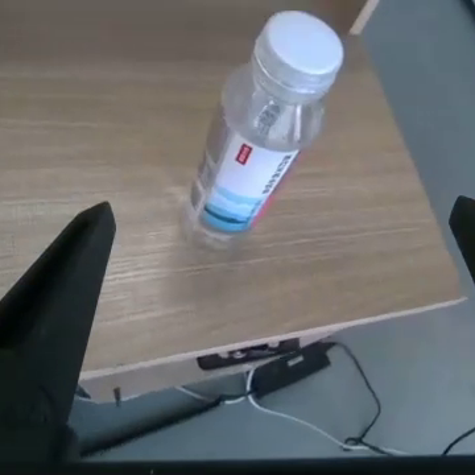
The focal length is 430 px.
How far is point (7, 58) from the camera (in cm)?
37.5
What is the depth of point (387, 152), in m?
0.47
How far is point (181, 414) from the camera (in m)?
0.99
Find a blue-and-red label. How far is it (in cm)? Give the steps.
Pixel: (251, 182)
Edge pixels: (205, 159), (267, 197)
Apparent span = √((267 - 205)² + (197 - 159)²) = 73 px
Real span ≈ 4.5 cm
Distance = focal length × real span / apparent span = 430 × 4.5 / 73 = 26.5 cm
